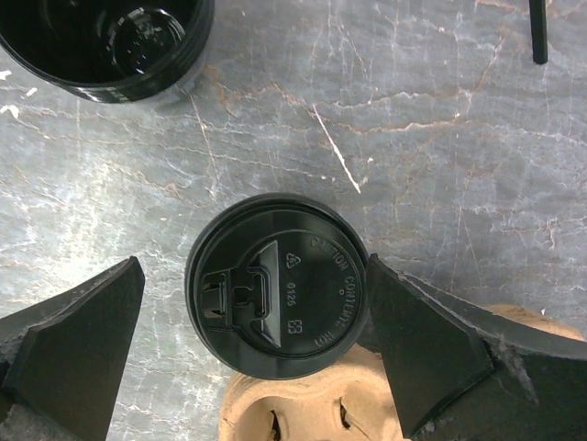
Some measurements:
Query: Depth estimate for the black coffee cup seen at (117,50), please.
Result: 238 mm
Query: left shift needed to align gripper with the black coffee cup seen at (117,50)? Answer yes or no.
Result: yes
